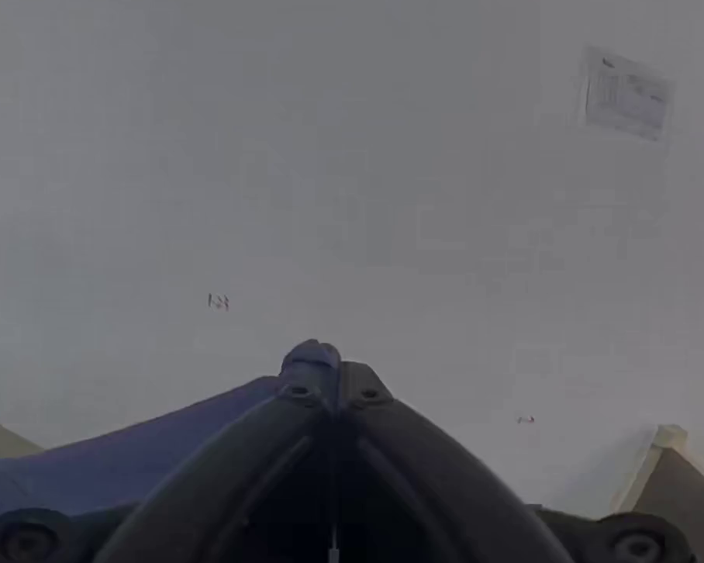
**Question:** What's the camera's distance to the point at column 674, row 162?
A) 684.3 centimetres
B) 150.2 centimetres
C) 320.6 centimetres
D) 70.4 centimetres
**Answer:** D) 70.4 centimetres

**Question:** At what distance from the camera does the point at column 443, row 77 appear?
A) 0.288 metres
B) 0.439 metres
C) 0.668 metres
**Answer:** C) 0.668 metres

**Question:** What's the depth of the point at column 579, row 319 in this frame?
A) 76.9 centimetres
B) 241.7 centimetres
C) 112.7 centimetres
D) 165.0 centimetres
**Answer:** A) 76.9 centimetres

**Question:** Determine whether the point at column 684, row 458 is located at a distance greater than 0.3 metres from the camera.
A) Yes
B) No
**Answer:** A) Yes

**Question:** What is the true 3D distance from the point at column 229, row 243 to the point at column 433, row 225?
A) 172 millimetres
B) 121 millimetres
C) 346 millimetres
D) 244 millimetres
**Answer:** C) 346 millimetres

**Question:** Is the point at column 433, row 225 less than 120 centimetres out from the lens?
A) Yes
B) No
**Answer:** A) Yes

